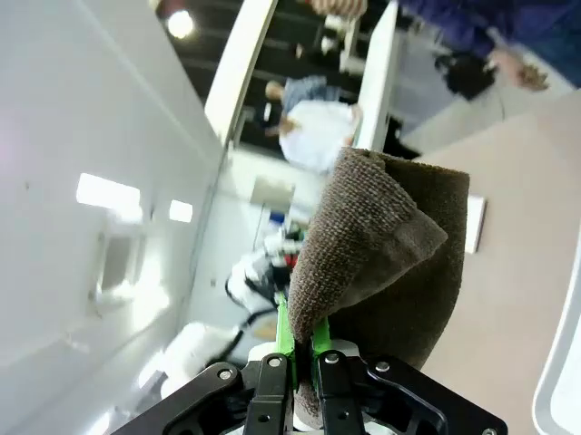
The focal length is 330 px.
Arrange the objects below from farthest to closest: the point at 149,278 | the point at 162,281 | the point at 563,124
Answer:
the point at 162,281 → the point at 149,278 → the point at 563,124

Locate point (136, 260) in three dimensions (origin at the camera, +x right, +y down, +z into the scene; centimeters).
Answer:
(-159.9, 38.6, 318.4)

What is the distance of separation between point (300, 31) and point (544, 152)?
6.31 m

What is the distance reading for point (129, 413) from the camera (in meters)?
3.28

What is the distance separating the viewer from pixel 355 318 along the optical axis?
0.14 metres

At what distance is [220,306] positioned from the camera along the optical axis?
5.64 m

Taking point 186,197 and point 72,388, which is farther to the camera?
point 186,197

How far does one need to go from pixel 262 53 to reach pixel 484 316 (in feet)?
20.51

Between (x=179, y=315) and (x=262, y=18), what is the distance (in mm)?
5591

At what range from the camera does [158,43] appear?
2408 mm

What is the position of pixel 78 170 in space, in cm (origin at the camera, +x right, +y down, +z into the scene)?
(-141.0, -35.0, 187.6)

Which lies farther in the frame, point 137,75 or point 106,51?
point 137,75

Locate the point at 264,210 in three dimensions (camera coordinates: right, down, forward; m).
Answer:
(-0.471, -0.230, 5.988)

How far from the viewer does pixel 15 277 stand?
4.540ft

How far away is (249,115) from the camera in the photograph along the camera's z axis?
5908mm

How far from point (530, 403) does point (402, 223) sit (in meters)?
0.44

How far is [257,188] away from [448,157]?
540.5 centimetres

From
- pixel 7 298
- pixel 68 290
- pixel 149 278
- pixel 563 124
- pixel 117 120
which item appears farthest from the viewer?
pixel 149 278

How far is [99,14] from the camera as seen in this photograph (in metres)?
1.51

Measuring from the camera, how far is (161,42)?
245.6 cm

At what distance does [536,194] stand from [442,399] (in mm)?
508

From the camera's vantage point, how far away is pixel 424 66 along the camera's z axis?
328.8 centimetres

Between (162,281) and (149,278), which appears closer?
(149,278)
